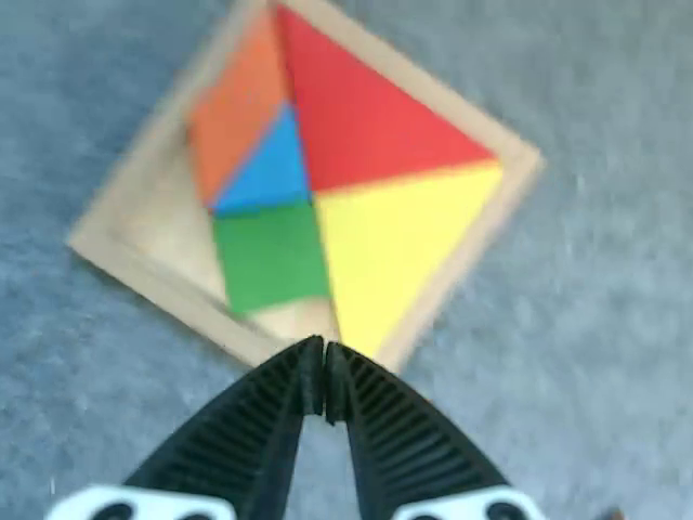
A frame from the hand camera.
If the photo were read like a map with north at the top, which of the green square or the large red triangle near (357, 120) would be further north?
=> the large red triangle
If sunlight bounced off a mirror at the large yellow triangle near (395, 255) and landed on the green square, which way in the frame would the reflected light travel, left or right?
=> left
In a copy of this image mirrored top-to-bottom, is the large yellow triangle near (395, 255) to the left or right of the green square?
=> right
